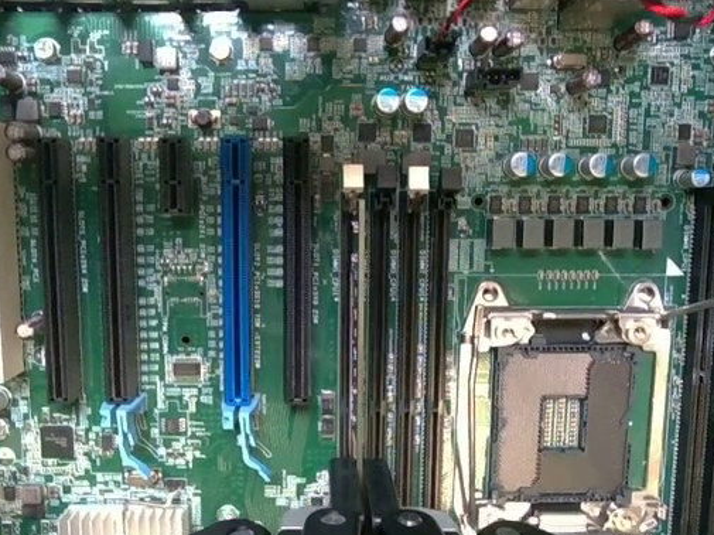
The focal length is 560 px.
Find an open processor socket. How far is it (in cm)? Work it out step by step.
Position in the image: (564, 415)
Endpoints: (453, 408), (665, 409)
Span in pixels = √((665 - 453)² + (409 - 408)²) = 212 px
Physical span ≈ 7.9 cm
Distance = focal length · physical span / span in pixels = 560 · 7.9 / 212 = 20.9 cm
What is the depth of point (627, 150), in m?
0.19
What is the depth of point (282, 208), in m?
0.19
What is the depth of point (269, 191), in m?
0.19
